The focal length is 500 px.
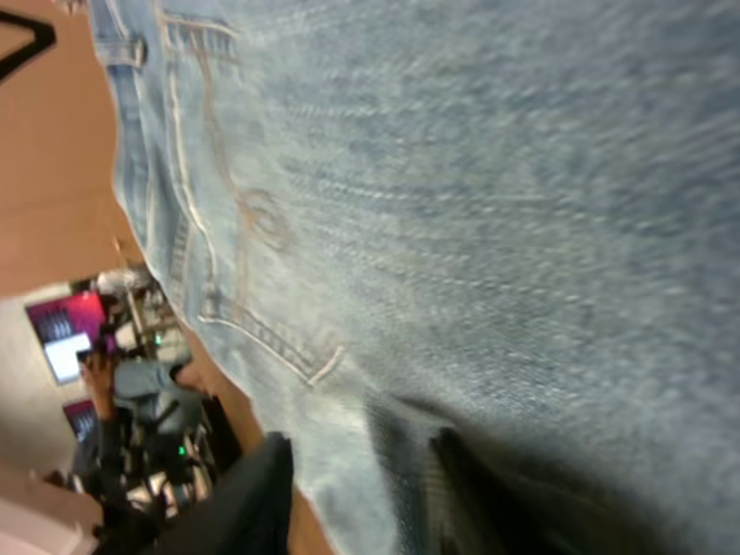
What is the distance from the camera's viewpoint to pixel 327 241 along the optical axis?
0.141m

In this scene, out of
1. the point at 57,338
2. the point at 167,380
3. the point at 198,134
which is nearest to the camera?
the point at 198,134

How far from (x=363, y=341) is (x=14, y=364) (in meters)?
3.779

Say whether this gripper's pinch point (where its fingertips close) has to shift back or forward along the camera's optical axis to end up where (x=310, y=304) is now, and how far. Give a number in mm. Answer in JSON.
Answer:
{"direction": "forward", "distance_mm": 71}

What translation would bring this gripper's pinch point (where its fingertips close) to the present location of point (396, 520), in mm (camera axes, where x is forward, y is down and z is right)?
(55, 38, 11)

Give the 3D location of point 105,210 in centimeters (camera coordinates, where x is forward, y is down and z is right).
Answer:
(84.5, -11.6, -45.5)

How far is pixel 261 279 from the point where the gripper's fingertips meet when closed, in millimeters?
118

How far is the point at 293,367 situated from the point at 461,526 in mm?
125

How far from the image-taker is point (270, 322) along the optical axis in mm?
202

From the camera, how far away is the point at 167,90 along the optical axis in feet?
0.747

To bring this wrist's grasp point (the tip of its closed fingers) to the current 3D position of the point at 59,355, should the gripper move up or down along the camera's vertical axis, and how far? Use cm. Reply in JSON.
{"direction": "down", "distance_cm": 44.5}

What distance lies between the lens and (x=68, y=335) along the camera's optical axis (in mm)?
3001

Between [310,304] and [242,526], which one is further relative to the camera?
[310,304]

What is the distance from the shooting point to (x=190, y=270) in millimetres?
271

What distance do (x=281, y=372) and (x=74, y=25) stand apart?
0.757m

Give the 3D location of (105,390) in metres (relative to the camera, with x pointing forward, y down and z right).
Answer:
(2.005, 0.462, -1.079)

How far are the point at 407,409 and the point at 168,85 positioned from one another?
0.187 m

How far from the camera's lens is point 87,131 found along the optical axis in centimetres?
77.9

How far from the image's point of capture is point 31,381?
308.7 cm

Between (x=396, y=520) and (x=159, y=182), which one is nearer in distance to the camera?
(x=396, y=520)

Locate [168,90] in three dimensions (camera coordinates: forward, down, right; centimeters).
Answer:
(22.8, -8.7, -9.3)

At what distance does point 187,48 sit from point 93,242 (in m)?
0.779

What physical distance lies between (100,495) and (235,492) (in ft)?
1.540

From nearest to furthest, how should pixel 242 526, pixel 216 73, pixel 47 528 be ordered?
pixel 242 526 < pixel 216 73 < pixel 47 528

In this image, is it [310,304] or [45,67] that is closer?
[310,304]

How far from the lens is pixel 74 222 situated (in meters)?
0.829

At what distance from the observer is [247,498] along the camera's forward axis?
6.7cm
